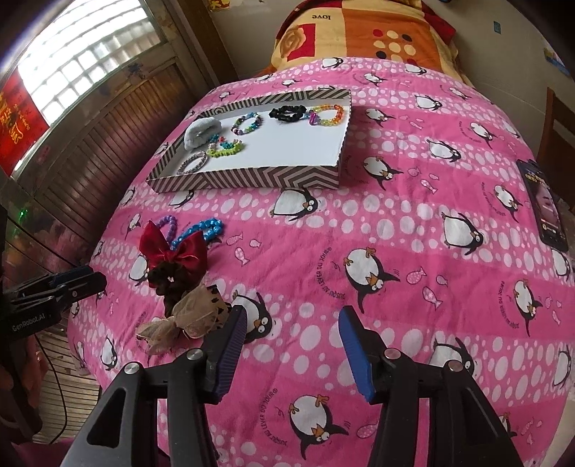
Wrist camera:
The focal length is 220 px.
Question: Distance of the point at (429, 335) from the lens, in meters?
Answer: 0.141 m

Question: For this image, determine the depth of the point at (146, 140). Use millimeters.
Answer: 552 mm

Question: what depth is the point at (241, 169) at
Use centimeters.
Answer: 25.3 cm

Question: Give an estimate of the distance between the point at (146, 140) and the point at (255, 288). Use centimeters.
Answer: 64.1 cm

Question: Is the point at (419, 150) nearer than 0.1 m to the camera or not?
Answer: No

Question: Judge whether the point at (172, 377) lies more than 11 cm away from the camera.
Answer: No

